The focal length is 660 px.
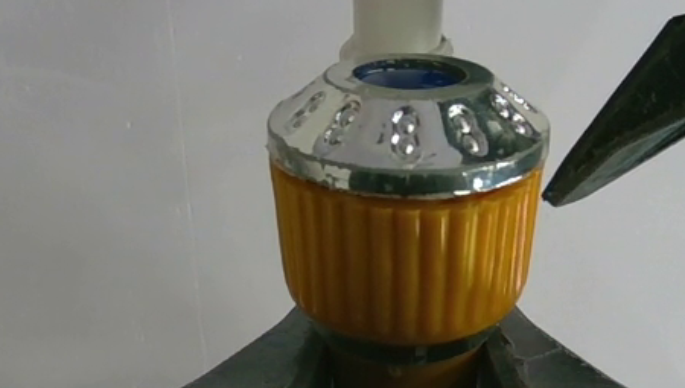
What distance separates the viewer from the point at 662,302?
1.844 ft

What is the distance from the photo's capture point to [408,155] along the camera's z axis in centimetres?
7.9

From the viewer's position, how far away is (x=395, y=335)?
89 millimetres

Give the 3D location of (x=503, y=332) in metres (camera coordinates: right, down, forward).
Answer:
(0.025, 0.021, 0.100)

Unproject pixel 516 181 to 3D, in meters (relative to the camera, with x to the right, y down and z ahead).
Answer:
(0.023, -0.002, 0.083)

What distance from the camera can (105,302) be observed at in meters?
0.556

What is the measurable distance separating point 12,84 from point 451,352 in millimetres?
515

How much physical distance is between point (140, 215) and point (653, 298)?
44.4 centimetres

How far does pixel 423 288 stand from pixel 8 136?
0.520m

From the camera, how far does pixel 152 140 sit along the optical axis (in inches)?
20.96

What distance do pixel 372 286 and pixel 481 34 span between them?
1.541 ft

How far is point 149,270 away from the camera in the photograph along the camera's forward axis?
1.808ft

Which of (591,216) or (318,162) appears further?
(591,216)

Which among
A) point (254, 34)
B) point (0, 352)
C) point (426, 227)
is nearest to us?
point (426, 227)

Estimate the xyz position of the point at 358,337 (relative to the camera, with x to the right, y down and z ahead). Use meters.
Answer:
(0.002, 0.020, 0.092)

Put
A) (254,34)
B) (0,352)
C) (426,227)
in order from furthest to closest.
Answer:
(0,352), (254,34), (426,227)

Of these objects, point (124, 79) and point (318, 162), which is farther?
point (124, 79)

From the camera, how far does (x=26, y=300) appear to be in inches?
21.78

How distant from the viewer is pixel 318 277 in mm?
90

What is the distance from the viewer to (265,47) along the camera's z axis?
0.519m

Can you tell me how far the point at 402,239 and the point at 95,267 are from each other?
0.514 m

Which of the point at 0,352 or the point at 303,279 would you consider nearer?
the point at 303,279
